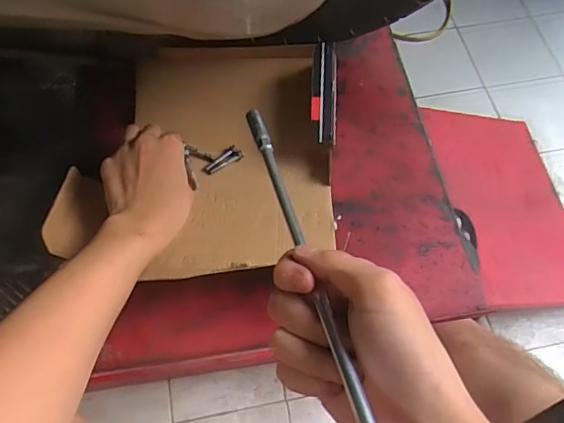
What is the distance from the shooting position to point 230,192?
506 mm

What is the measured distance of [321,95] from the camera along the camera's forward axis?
488 mm

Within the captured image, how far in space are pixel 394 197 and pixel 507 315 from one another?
526 millimetres

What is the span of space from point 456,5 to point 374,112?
2.542ft

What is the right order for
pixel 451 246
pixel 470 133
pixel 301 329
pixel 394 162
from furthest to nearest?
pixel 470 133
pixel 394 162
pixel 451 246
pixel 301 329

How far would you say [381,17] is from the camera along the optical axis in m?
0.508

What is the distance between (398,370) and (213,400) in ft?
2.300

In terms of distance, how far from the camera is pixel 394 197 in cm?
50.9

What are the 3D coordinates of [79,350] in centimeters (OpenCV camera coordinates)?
(-12.6, 8.6, 30.8)

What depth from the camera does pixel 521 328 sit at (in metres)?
0.885

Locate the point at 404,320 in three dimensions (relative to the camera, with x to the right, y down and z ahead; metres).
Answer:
(0.056, 0.049, 0.225)

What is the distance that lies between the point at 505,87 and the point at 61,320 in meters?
1.091

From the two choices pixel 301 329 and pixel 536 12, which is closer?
pixel 301 329

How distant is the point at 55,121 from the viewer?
1.848ft

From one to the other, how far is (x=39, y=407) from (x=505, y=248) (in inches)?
31.74

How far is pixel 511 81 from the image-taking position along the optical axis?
1117mm

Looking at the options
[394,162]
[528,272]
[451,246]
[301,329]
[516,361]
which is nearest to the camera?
[301,329]

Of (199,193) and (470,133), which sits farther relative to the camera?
(470,133)

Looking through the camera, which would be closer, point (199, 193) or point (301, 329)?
point (301, 329)

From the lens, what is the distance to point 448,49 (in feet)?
3.658

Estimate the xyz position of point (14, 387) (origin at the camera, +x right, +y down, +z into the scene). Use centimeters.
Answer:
(-14.0, 9.2, 26.0)

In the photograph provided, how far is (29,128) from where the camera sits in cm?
55.8

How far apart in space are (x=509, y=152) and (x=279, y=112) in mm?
645
